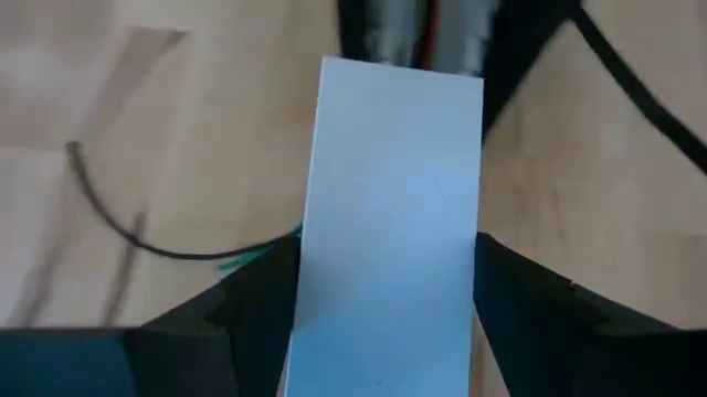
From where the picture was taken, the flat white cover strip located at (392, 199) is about 10.5 cm away.
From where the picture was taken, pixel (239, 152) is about 16.3 cm away.
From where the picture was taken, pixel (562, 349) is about 6.6 cm away.
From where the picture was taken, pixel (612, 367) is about 5.6 cm away.
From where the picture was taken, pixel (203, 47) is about 17.6 cm away.
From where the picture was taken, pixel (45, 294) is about 14.6 cm away.
